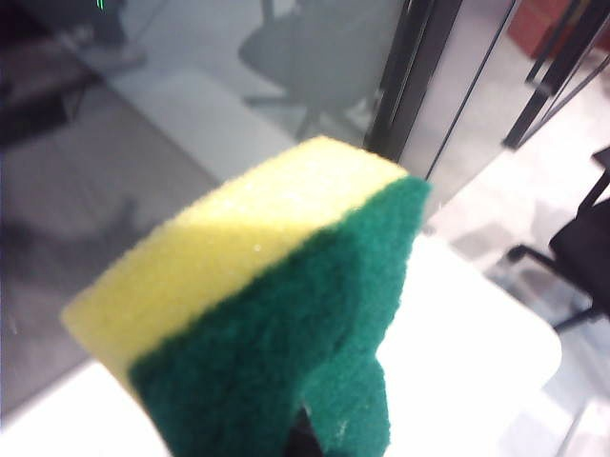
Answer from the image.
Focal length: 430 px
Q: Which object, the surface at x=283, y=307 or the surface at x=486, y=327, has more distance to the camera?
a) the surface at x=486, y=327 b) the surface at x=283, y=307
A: a) the surface at x=486, y=327
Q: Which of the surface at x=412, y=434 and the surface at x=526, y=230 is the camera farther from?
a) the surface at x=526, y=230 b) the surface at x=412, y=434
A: a) the surface at x=526, y=230
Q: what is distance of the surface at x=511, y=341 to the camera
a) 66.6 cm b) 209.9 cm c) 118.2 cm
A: a) 66.6 cm
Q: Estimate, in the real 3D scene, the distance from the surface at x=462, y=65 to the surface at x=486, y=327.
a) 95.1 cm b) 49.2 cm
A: b) 49.2 cm
